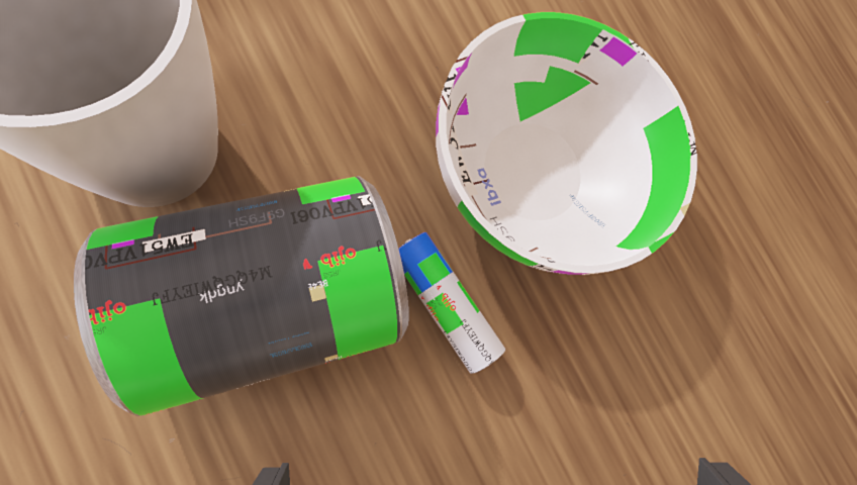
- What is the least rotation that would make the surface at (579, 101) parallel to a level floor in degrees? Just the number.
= 41
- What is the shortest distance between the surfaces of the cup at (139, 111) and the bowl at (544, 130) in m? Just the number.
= 0.09
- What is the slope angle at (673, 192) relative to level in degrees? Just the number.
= 80
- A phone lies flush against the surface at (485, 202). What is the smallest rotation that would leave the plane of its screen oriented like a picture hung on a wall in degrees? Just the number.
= 54
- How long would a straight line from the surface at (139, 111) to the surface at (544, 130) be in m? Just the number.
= 0.21
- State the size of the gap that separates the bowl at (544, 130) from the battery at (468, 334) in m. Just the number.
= 0.02
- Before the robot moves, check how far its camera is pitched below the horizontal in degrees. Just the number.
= 73
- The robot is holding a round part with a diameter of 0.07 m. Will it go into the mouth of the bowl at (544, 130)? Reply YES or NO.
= YES
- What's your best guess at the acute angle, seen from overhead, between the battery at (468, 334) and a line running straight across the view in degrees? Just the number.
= 55
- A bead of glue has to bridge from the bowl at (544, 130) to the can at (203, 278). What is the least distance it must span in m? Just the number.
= 0.03
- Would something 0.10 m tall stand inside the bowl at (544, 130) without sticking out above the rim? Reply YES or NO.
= NO
